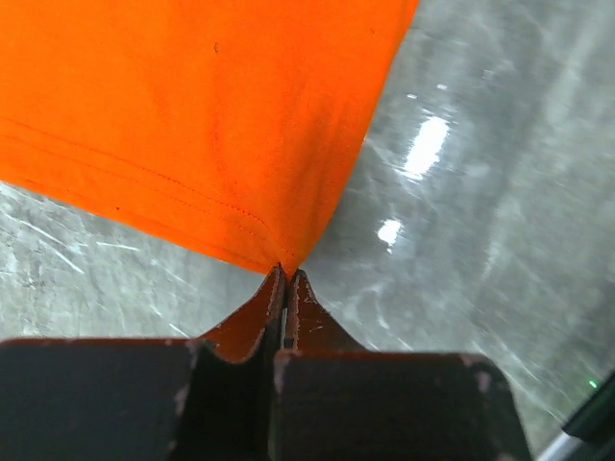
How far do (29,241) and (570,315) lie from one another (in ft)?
0.823

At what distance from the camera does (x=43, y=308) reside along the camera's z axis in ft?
0.631

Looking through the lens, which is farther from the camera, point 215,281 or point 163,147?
point 215,281

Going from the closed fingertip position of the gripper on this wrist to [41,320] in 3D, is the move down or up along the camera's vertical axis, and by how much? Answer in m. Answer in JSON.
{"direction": "down", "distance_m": 0.028}

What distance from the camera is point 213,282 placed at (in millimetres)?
176

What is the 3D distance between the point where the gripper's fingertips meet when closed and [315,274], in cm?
2.2

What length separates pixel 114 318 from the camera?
190mm

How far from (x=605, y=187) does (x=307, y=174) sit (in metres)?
0.114

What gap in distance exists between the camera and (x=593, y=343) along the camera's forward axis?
0.169 metres

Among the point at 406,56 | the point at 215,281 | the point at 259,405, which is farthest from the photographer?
the point at 215,281

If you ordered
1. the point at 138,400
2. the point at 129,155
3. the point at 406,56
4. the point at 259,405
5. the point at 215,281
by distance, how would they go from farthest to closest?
1. the point at 215,281
2. the point at 129,155
3. the point at 406,56
4. the point at 259,405
5. the point at 138,400

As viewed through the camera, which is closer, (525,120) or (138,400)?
(138,400)

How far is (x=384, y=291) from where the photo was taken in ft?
0.553

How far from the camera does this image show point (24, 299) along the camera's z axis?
0.191 metres

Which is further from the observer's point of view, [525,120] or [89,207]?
[89,207]

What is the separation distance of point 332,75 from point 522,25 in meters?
0.065

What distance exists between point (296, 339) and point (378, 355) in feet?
0.160

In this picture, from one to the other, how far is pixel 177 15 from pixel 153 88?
0.027 metres

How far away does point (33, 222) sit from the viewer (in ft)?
0.567

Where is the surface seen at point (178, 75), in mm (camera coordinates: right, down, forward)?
(-47, -58, 137)

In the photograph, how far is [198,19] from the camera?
0.425ft

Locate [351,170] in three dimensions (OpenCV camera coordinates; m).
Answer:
(0.018, -0.025, 0.149)

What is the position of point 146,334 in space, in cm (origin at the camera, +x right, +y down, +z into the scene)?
(-8.2, 5.2, 19.2)

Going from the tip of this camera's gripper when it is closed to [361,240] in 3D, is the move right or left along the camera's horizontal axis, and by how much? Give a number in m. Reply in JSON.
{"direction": "right", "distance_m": 0.030}

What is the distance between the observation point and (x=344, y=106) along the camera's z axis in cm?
13.5

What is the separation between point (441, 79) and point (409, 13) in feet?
0.080

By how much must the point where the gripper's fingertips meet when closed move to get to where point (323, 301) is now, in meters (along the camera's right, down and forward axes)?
(0.014, 0.014, 0.025)
